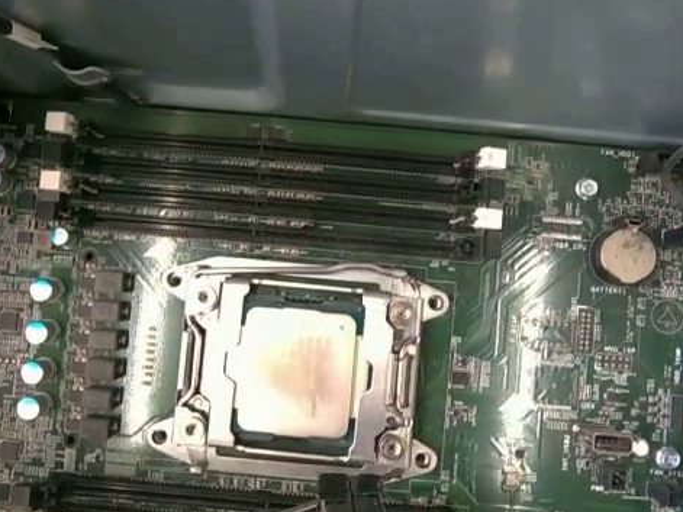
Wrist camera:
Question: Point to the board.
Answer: (547, 361)

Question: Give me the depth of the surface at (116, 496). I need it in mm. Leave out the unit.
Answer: 194

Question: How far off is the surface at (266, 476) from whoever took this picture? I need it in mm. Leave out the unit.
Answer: 199

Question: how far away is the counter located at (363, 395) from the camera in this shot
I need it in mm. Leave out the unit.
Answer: no counter in this image

